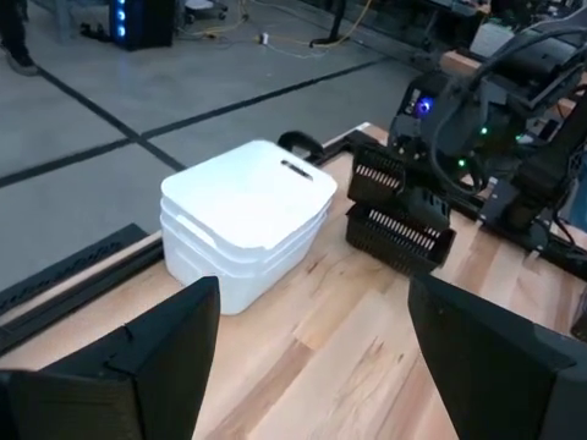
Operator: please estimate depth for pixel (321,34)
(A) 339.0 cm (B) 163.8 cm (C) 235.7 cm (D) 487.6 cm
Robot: D
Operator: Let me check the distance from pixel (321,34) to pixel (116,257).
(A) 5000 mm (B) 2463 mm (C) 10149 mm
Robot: A
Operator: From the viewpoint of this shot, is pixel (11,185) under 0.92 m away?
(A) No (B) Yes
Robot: A
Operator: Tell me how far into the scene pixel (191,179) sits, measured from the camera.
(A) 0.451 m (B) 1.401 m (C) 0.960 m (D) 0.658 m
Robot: A
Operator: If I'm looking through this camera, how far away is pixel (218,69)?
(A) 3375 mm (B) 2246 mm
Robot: A
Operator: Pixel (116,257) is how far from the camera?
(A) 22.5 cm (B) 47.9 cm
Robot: B
